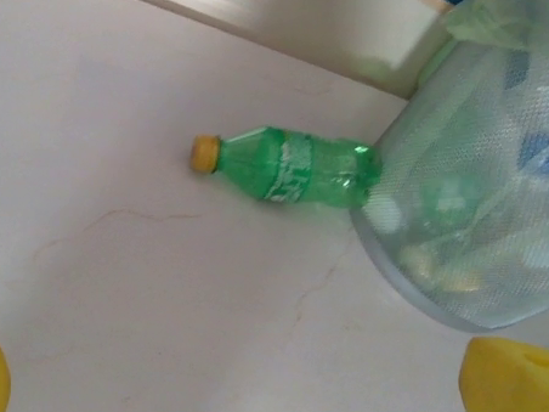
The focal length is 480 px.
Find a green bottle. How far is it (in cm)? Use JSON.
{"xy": [286, 167], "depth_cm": 37.9}
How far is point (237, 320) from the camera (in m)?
0.33
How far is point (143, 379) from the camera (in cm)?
28.0
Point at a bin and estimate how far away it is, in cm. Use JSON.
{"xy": [492, 198], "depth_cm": 33.8}
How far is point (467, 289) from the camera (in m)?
0.39
